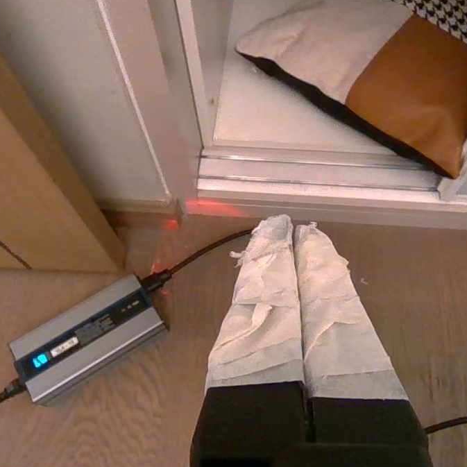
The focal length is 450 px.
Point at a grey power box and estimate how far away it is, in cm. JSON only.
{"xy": [113, 321], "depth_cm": 67.3}
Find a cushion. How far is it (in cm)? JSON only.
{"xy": [397, 61], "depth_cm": 67.1}
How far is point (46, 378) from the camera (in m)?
0.64
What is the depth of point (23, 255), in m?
0.69
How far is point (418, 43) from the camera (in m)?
0.68
